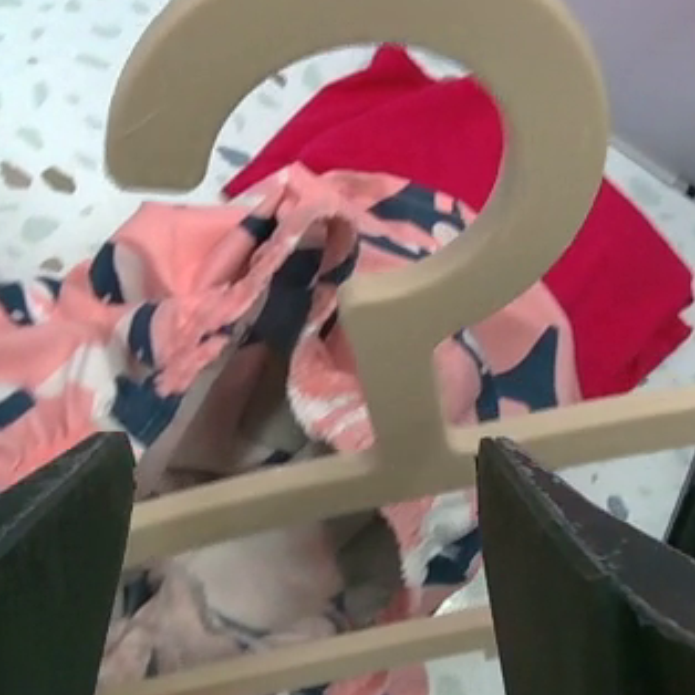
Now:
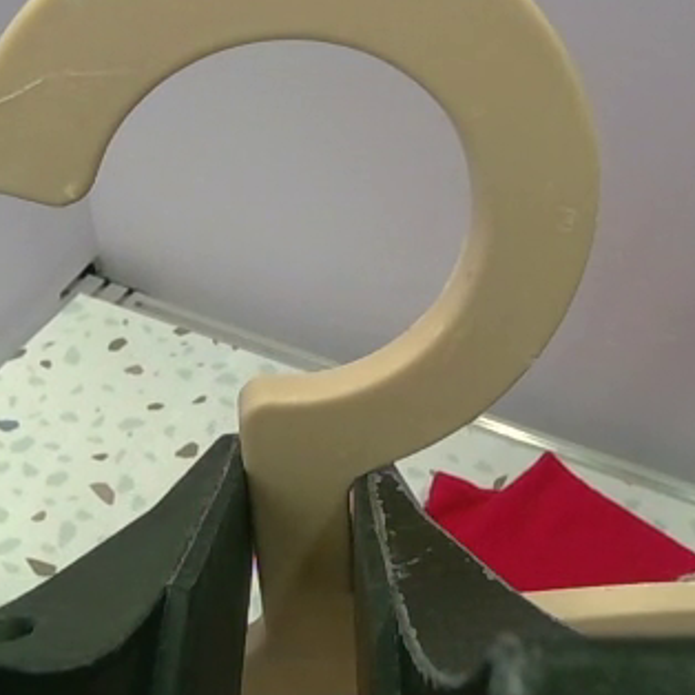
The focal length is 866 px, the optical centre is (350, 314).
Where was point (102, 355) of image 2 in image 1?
out of view
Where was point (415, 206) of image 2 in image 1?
out of view
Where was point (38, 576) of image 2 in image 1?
out of view
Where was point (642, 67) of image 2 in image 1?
out of view
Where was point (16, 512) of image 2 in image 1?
out of view
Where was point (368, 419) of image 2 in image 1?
moved
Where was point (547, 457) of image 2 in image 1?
hidden
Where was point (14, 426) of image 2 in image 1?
out of view
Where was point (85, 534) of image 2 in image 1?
out of view
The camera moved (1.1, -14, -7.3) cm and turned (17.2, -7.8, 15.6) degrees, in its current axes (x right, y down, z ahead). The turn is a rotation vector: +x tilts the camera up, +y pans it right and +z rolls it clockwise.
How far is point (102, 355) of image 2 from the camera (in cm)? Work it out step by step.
Match in image 1: out of view, so can't triangulate
Depth ≈ 79.0 cm
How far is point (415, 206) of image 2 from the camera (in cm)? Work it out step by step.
Match in image 1: out of view, so can't triangulate
Depth ≈ 68.9 cm
